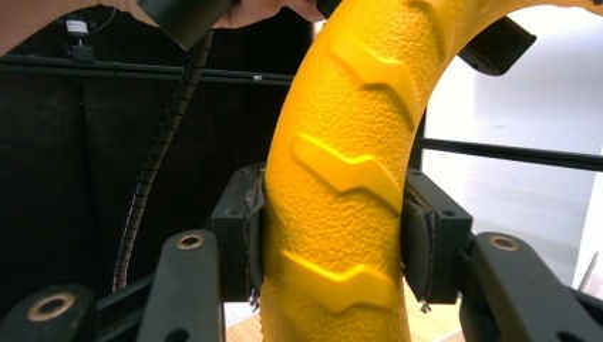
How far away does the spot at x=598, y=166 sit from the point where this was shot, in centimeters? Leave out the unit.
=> 79.6
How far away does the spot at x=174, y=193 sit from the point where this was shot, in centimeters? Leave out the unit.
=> 106.0
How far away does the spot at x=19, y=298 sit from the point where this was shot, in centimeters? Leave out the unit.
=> 83.4
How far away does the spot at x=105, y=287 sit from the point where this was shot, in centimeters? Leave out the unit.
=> 98.9
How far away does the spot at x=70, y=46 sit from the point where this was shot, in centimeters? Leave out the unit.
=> 78.3
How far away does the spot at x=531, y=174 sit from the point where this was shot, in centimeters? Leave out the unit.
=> 130.4
